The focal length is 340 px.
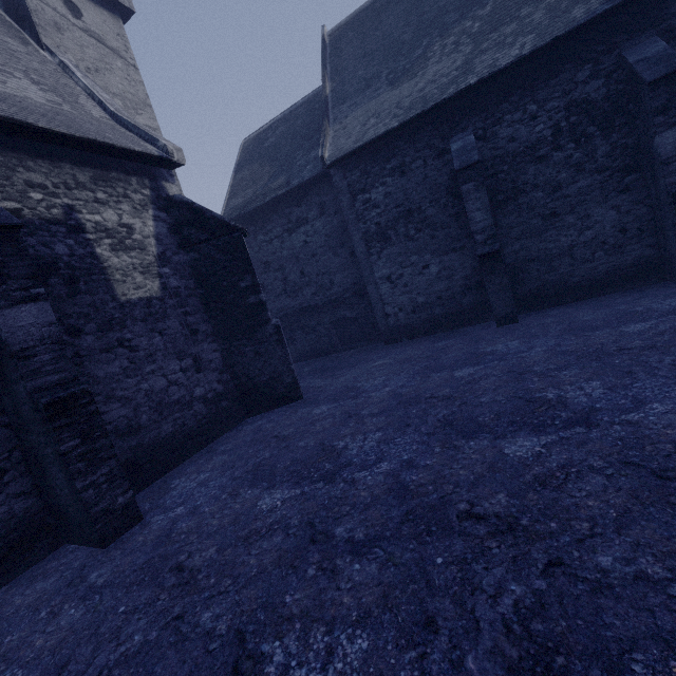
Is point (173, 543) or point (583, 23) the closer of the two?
point (173, 543)

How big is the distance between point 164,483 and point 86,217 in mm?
5534

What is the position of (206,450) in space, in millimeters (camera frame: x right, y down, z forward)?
(-3002, 2568, 7715)

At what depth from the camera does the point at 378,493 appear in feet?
13.3

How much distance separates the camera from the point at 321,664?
92.8 inches

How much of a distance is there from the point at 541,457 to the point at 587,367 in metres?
2.78

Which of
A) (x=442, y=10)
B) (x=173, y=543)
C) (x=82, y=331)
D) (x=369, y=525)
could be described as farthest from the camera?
(x=442, y=10)

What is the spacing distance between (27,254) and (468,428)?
690cm

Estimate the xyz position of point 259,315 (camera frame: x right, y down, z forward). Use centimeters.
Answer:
(-210, -61, 904)

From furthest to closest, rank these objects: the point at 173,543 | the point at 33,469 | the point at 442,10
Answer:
the point at 442,10 > the point at 33,469 > the point at 173,543

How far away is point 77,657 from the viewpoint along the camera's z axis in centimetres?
311

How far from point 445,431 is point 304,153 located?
12975mm

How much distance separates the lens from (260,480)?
213 inches

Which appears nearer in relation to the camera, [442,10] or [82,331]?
[82,331]

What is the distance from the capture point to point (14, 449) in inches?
203

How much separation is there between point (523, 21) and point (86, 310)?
529 inches

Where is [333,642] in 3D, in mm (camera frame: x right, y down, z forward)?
(-35, 2238, 2482)

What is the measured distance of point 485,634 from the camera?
222 centimetres

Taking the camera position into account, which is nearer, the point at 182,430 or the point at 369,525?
the point at 369,525

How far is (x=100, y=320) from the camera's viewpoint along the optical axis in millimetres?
6609

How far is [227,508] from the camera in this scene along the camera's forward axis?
4863 millimetres

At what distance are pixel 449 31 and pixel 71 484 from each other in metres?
15.5

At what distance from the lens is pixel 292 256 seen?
1469 centimetres
